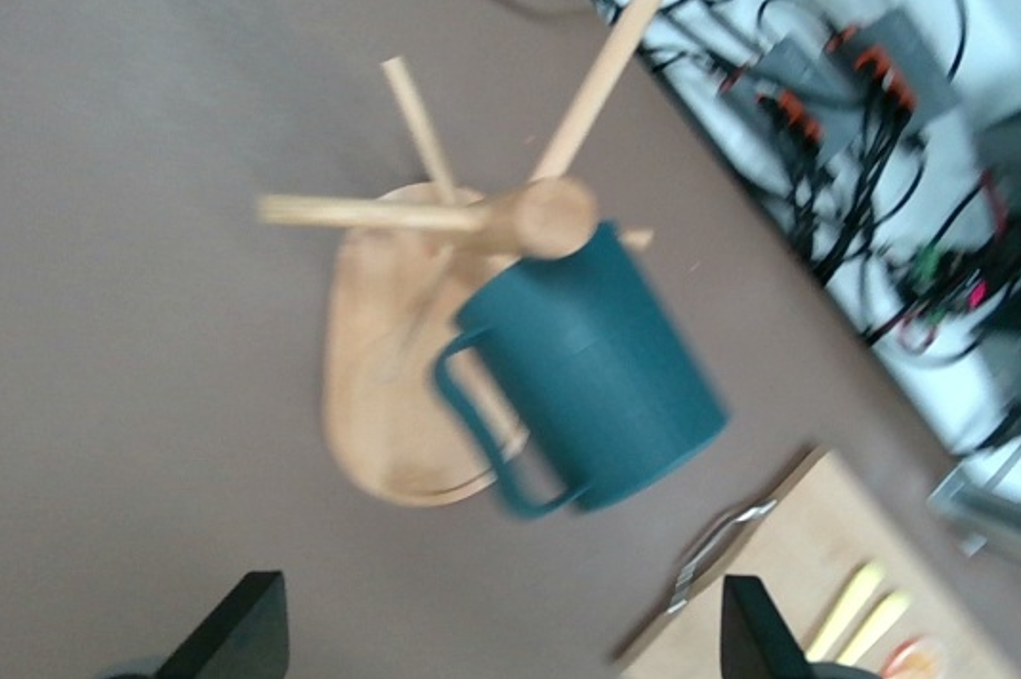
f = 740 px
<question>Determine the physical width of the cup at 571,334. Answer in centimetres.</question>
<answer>Around 8.0 cm, I'd say.</answer>
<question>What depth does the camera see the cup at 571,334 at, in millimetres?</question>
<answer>Around 244 mm.</answer>
